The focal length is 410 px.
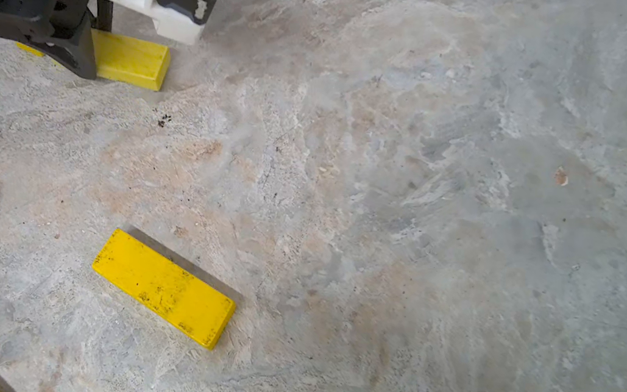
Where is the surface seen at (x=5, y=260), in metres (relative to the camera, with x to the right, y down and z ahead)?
(-0.214, 0.042, 0.243)

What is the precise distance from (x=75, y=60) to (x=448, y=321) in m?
0.278

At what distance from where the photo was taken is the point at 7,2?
19.7 cm

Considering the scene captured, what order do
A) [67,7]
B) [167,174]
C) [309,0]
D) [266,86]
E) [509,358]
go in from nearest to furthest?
[67,7]
[509,358]
[167,174]
[266,86]
[309,0]

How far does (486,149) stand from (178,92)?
218 mm

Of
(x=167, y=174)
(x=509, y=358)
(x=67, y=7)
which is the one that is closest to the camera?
(x=67, y=7)

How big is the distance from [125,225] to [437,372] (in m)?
0.209

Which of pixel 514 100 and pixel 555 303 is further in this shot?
pixel 514 100

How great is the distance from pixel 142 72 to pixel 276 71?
0.336 ft

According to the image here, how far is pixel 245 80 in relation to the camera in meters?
0.318

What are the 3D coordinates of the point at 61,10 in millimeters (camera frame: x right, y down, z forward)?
(-146, -102, 215)

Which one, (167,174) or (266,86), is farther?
(266,86)

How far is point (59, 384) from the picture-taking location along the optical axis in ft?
0.718

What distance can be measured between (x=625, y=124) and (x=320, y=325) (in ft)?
0.759

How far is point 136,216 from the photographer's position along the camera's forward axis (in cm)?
26.6

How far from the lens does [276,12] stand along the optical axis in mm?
347

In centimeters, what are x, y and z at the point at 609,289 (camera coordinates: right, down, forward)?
(15.8, 5.0, 28.1)

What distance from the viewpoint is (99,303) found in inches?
9.47

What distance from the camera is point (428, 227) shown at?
0.285 meters

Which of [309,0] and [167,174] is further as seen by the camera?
[309,0]

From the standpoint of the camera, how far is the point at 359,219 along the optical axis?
282mm

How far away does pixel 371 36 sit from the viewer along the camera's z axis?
342 mm

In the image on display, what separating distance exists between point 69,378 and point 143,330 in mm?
53
